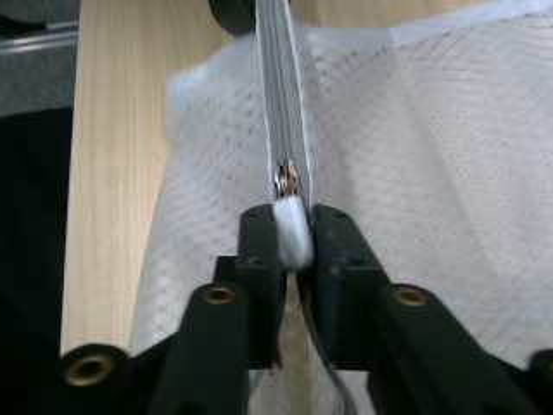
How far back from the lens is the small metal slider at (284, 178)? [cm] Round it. 10 centimetres
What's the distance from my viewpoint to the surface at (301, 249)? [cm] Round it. 9 centimetres
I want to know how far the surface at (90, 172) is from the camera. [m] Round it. 0.17 metres
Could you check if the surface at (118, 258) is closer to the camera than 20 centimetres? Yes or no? yes
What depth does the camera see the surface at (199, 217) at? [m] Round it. 0.16 metres
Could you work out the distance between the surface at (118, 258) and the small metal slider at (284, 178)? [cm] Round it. 9 centimetres
